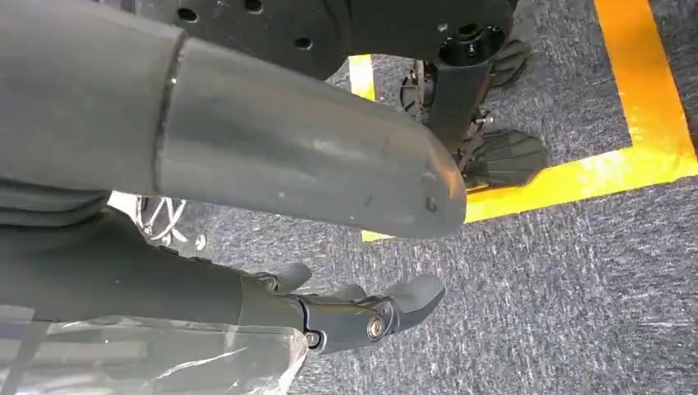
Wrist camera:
Query: Does the camera see the surface at (402,272) at a greater distance than the surface at (644,232)? Reply YES or NO.
Result: YES
Query: I'd like to know which is nearer the camera: the surface at (218,225) or the surface at (555,18).
Result: The surface at (555,18)
Query: Does the surface at (574,155) or the surface at (632,357) sit farther from the camera?
Result: The surface at (574,155)
Query: Depth of the surface at (521,169) from the viewer? Answer in centimetres.
Result: 62.1 cm
